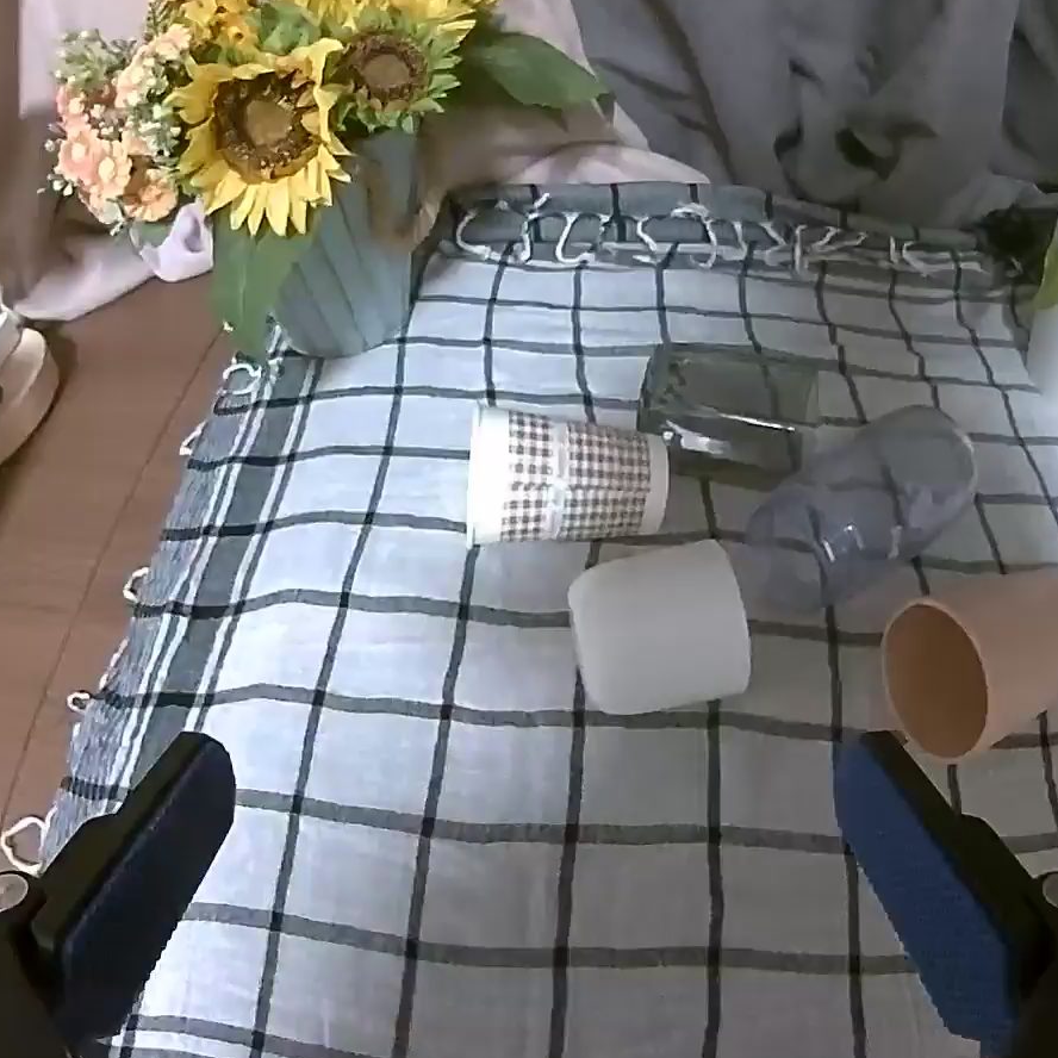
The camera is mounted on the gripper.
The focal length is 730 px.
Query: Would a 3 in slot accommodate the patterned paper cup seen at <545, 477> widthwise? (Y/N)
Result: Y
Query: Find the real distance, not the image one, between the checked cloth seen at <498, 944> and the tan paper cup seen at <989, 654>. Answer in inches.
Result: Approximately 9.0 in
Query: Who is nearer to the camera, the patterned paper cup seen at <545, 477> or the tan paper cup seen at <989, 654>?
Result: The tan paper cup
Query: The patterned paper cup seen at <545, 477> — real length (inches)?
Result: Approximately 3.7 in
